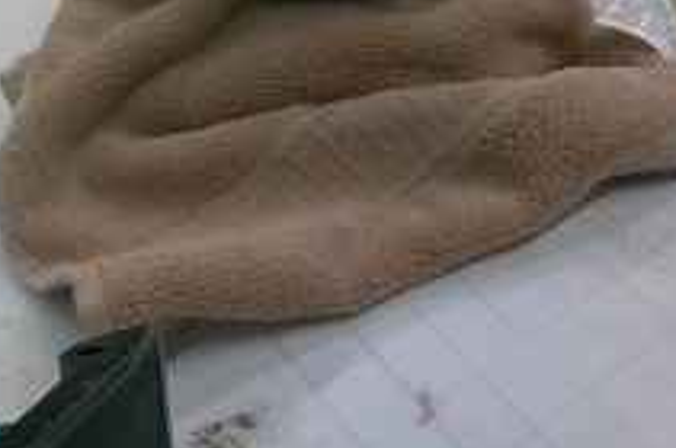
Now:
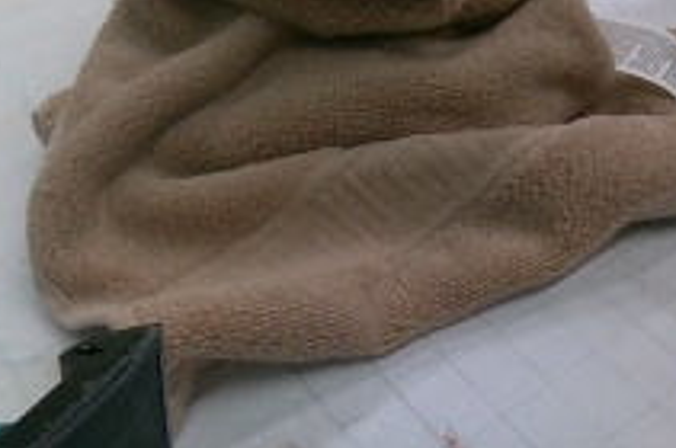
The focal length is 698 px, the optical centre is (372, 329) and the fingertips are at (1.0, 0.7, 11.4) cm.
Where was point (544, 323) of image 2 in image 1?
[520, 280]
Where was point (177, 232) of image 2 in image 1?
[148, 192]
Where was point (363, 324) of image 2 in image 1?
[334, 282]
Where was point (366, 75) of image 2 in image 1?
[338, 29]
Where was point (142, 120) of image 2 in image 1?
[109, 78]
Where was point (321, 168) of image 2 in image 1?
[293, 125]
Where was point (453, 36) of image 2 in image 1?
out of view
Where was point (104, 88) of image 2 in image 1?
[71, 47]
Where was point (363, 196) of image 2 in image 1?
[337, 154]
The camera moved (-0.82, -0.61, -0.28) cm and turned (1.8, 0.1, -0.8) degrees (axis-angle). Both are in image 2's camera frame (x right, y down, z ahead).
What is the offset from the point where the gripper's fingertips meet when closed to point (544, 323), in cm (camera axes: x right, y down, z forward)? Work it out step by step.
In image 1: (520, 280)
Lens distortion: small
Without the rotation = (520, 280) rotated by (-1.8, -0.1, 0.8) degrees = (519, 304)
Parallax in x = 519 - 544 = -25 px
Pixels from centre = 519 - 372 = 147 px
Depth = (focal length × move right - pixels from centre × move ahead) / parallax = (698 × (-0.82) - 147 × (-0.28)) / (-25) = (-572.36 - (-41.16)) / (-25) = -531.2 / (-25) = 21.2 cm
Right of the camera = (x - centre x) × depth / focal length = (544 - 372) × 21.2 / 698 = 5.2 cm
Down from the camera = (y - centre y) × depth / focal length = (323 - 329) × 21.2 / 698 = -0.2 cm
From the fingertips = (right, down, depth) - fingertips = (5.2, -0.2, 21.2) - (1.0, 0.7, 11.4) = (4.2, -0.9, 9.8) cm
Would the fingertips close on that exact spot? no
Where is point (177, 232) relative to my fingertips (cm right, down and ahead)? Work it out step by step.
In image 1: (148, 192)
Lens distortion: small
Without the rotation = (148, 192) rotated by (-1.8, -0.1, 0.8) degrees = (150, 211)
Parallax in x = 150 - 177 = -27 px
Pixels from centre = 150 - 372 = -222 px
Depth = (focal length × move right - pixels from centre × move ahead) / parallax = (698 × (-0.82) - (-222) × (-0.28)) / (-27) = (-572.36 - 62.16) / (-27) = -634.52 / (-27) = 23.5 cm
Right of the camera = (x - centre x) × depth / focal length = (177 - 372) × 23.5 / 698 = -6.6 cm
Down from the camera = (y - centre y) × depth / focal length = (232 - 329) × 23.5 / 698 = -3.3 cm
From the fingertips = (right, down, depth) - fingertips = (-6.6, -3.3, 23.5) - (1.0, 0.7, 11.4) = (-7.6, -4.0, 12.1) cm
Would the fingertips close on that exact spot? no
